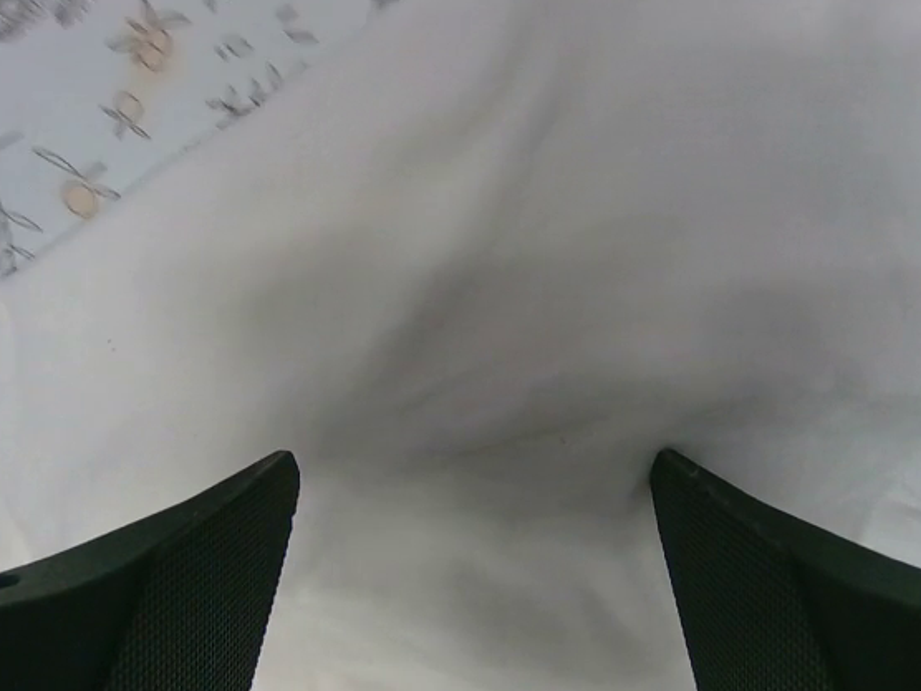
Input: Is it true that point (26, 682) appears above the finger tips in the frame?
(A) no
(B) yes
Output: A
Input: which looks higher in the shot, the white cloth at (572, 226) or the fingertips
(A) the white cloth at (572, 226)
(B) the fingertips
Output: A
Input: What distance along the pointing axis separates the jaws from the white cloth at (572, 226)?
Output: 0.028 metres
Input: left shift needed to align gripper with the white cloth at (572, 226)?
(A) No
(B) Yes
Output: A
